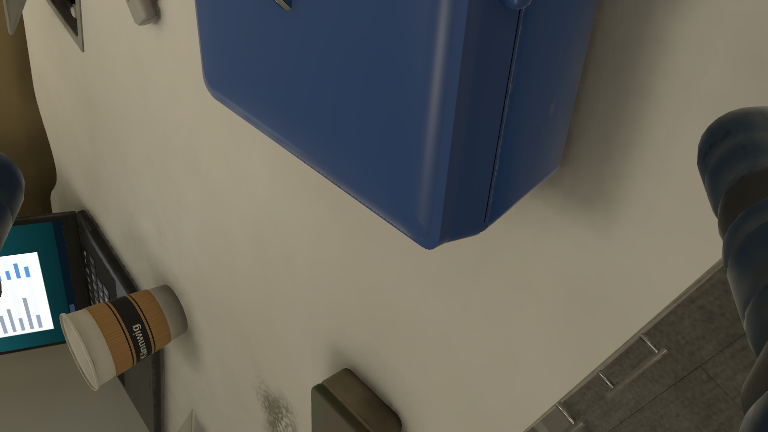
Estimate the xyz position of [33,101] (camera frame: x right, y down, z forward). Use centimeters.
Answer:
(-51.1, -16.7, 99.6)

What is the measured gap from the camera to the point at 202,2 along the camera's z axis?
0.297 metres

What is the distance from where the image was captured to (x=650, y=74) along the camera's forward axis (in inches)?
9.41

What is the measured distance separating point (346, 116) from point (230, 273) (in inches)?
15.86

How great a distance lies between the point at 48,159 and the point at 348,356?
0.816 metres

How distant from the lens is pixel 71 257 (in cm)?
100.3

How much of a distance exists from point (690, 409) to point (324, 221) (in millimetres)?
1024

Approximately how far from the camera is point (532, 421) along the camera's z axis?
358mm

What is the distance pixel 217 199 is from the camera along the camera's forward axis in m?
0.579

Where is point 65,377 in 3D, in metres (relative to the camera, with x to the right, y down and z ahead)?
(-0.569, 0.289, 1.221)

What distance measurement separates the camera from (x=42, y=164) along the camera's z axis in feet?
3.606

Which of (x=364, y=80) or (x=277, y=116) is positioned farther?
(x=277, y=116)

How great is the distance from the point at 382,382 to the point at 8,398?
3.197ft

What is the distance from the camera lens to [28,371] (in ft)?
3.969

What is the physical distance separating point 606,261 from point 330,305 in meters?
0.247

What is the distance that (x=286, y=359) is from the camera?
1.926 ft

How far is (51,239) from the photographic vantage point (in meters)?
0.961

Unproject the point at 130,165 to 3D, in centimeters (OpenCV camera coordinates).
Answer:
(-27.1, -5.4, 73.0)

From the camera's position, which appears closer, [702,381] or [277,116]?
[277,116]

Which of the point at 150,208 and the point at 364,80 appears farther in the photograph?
the point at 150,208

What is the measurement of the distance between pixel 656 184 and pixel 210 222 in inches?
17.32

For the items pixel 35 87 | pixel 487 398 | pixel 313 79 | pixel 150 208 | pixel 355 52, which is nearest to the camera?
pixel 355 52

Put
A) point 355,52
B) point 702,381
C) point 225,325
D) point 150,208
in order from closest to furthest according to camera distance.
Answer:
point 355,52
point 225,325
point 150,208
point 702,381
